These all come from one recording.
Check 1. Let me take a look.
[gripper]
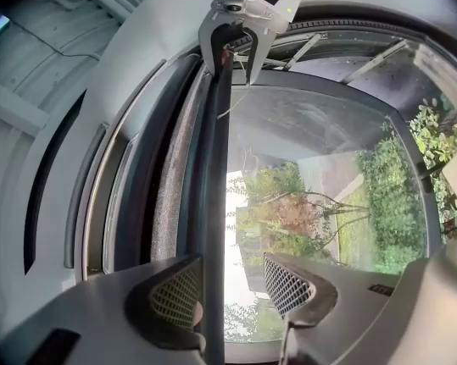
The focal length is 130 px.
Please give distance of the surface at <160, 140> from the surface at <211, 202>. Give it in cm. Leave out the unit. 12.8
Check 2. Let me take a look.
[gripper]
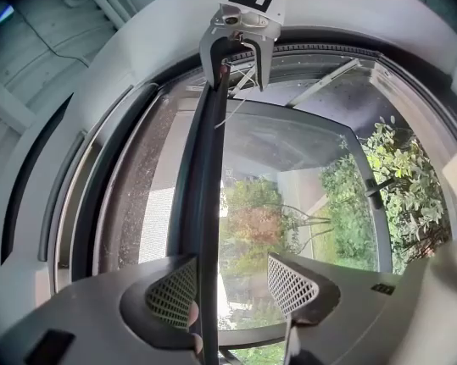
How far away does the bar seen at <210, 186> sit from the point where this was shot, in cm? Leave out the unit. 12.9
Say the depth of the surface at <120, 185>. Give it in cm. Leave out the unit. 21.9
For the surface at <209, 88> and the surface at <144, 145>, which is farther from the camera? surface at <144, 145>
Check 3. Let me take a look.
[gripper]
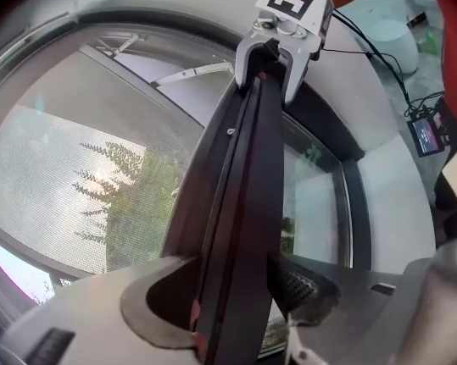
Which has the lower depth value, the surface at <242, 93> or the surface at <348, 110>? surface at <242, 93>
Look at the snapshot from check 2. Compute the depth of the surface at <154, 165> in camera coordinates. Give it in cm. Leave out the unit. 32.0
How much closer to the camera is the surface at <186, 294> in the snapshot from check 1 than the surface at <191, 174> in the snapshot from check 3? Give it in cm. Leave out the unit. 4.7
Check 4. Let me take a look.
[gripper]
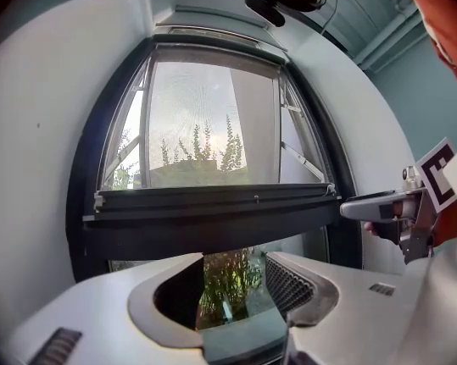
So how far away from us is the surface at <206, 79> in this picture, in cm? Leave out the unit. 54.9
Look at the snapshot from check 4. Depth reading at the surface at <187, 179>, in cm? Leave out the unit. 59.4
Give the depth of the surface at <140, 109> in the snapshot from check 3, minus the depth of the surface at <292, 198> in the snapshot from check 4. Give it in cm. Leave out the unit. 11.1
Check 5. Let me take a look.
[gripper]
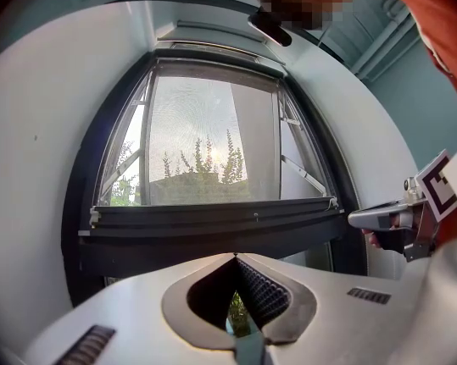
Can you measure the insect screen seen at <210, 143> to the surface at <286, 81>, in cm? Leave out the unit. 56.7
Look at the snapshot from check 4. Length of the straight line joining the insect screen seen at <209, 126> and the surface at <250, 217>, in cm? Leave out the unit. 48.7
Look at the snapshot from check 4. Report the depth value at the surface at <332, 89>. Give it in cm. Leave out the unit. 37.6
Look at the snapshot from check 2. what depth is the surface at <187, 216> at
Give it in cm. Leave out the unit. 12.1
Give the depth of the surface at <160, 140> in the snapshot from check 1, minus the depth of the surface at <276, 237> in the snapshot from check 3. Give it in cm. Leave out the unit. 5.0
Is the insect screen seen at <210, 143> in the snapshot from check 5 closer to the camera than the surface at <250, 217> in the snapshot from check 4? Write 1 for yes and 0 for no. 0
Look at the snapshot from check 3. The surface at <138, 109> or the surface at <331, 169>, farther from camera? surface at <331, 169>
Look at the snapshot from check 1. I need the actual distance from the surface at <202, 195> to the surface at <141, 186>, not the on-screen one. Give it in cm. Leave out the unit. 9.0
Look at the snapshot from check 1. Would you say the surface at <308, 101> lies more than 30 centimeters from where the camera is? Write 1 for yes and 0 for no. 1
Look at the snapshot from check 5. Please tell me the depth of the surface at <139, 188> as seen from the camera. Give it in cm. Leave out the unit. 48.9
